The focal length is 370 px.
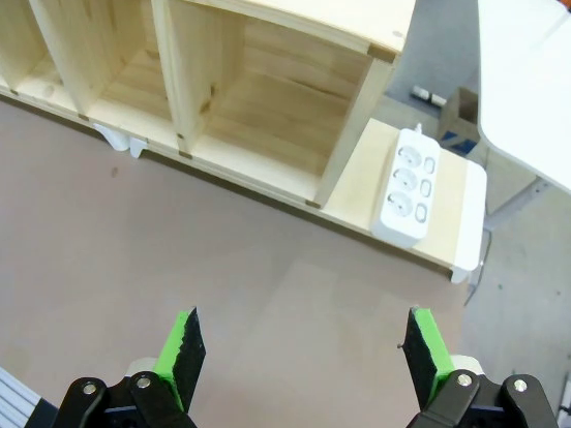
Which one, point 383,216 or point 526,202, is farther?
point 526,202

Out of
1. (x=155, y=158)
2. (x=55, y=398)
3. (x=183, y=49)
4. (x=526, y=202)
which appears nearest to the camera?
(x=183, y=49)

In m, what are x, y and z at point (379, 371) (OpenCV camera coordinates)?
(0.130, 0.220, 0.481)

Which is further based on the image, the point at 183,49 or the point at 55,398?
the point at 55,398

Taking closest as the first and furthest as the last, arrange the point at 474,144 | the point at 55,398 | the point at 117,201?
the point at 55,398 < the point at 117,201 < the point at 474,144

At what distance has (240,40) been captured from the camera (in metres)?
0.502

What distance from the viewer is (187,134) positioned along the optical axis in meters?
0.470

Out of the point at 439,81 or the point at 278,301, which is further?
the point at 439,81

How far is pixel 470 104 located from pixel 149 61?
5.273ft

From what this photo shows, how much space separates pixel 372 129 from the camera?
0.588 metres

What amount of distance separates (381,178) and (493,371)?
134.5 cm

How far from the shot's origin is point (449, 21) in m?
2.339

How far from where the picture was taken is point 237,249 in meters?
0.530

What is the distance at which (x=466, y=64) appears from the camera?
2132 mm

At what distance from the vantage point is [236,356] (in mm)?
469

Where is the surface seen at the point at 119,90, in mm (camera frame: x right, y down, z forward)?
(-264, -195, 533)

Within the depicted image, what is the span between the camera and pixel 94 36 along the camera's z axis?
0.444 m

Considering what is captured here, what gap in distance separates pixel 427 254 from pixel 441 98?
1.696m

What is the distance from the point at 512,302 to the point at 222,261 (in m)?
1.564

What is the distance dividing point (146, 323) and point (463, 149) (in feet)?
5.864

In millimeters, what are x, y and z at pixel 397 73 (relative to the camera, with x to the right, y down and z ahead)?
(640, -807, 1987)

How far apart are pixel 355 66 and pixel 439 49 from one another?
208.1 centimetres

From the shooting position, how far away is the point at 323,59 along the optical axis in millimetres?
507
